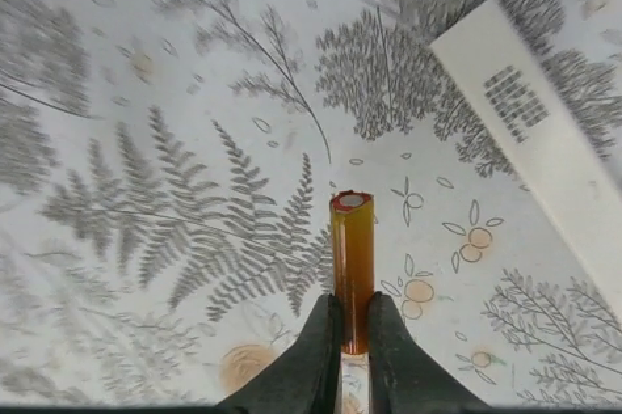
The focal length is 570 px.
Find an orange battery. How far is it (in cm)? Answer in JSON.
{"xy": [352, 262], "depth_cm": 14.8}
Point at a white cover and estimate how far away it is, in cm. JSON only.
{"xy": [563, 170], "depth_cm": 21.8}
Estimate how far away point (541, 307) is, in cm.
24.4
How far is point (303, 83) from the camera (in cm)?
23.4
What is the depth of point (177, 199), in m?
0.264
